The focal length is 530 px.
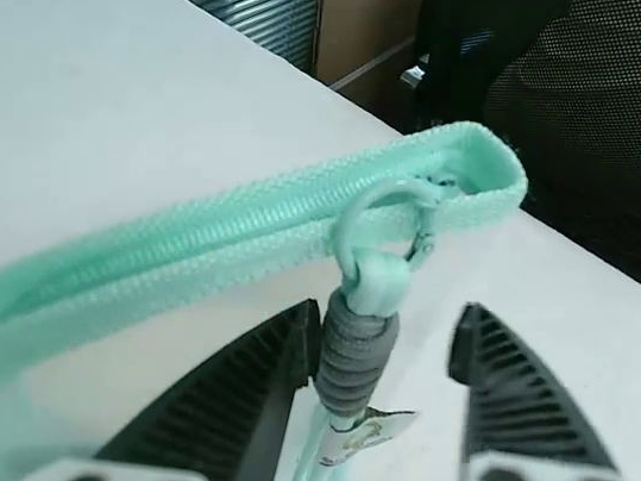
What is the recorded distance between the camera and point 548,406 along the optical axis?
0.093m

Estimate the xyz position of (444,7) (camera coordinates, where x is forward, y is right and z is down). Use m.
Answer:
(0.606, 0.141, -0.266)

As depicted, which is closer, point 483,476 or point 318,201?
point 483,476

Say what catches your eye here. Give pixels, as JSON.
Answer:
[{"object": "mint-coloured ring", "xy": [387, 213]}]

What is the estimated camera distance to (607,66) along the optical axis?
50.3cm

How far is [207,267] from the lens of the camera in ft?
0.396

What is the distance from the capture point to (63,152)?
38.6cm

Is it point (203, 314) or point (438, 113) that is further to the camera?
point (438, 113)

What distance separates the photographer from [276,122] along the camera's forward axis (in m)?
0.450

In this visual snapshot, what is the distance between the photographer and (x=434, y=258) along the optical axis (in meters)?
0.389

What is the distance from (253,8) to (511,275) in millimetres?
811

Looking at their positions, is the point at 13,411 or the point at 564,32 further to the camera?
the point at 564,32

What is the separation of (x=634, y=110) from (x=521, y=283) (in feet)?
0.843

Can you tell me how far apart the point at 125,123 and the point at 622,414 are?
40.4 centimetres

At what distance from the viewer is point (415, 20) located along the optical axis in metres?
1.368

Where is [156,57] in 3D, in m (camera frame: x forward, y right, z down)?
(0.472, -0.141, -0.158)

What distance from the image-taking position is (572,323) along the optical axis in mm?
376

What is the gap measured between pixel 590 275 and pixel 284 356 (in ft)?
1.204
